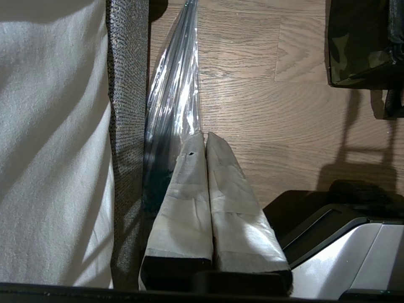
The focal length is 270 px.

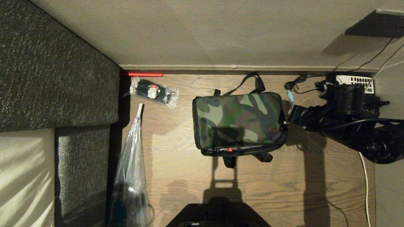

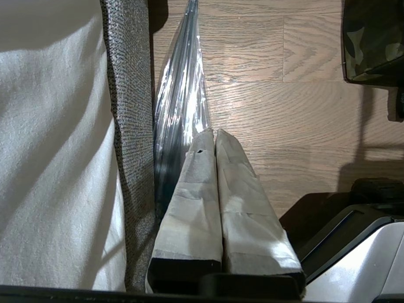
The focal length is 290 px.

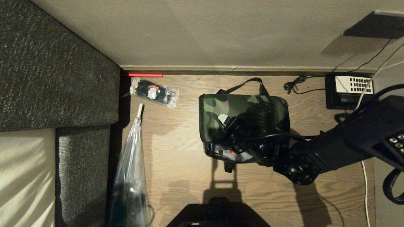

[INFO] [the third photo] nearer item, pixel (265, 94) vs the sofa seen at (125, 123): the sofa seen at (125, 123)
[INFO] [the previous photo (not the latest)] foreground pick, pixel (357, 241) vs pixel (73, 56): pixel (73, 56)
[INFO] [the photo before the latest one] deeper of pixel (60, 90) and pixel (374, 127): pixel (374, 127)
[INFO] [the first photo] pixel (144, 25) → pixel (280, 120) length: 36cm
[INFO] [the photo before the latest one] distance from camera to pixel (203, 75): 59cm
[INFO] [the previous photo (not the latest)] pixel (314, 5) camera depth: 57cm
